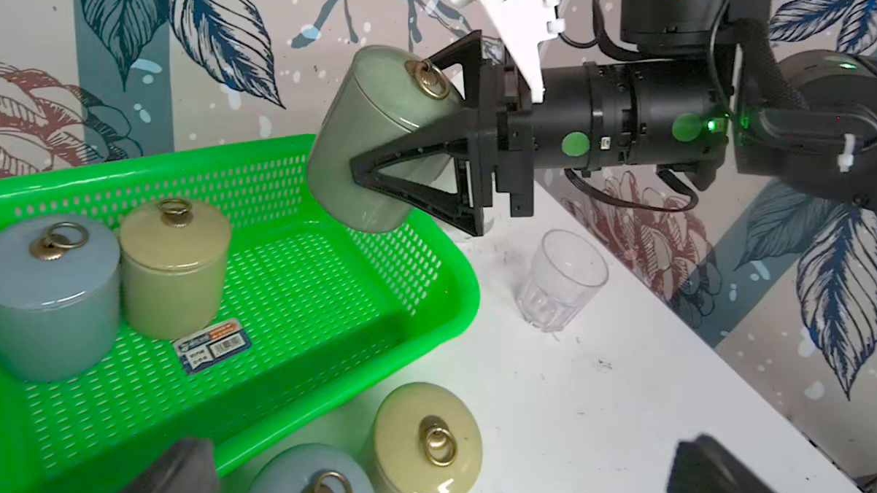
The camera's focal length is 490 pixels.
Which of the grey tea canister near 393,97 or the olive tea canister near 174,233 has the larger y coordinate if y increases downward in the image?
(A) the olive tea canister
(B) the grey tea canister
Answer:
(A) the olive tea canister
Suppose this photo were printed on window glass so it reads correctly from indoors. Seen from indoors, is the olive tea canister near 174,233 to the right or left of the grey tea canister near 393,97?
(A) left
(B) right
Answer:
(A) left
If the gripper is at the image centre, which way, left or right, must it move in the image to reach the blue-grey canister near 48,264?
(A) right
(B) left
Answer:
(B) left
